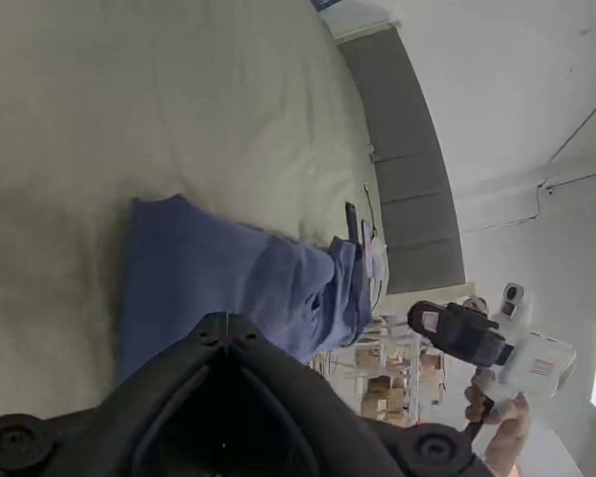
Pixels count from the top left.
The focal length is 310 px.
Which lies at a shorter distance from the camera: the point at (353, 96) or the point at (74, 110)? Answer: point at (74, 110)
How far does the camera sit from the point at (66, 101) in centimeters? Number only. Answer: 10.0
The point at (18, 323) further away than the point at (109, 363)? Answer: nope
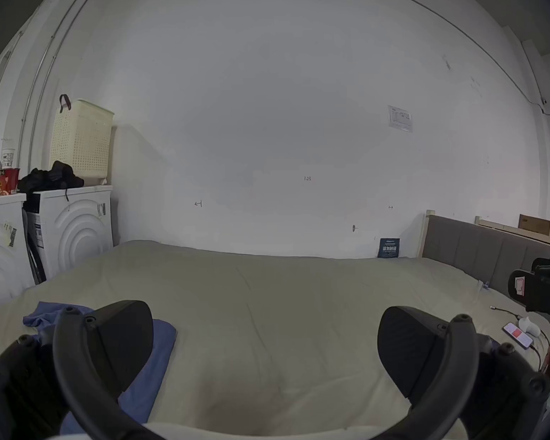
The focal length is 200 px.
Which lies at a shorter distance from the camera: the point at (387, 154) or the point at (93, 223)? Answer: point at (93, 223)
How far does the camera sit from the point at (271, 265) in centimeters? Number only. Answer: 100.1
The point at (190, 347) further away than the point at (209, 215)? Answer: nope
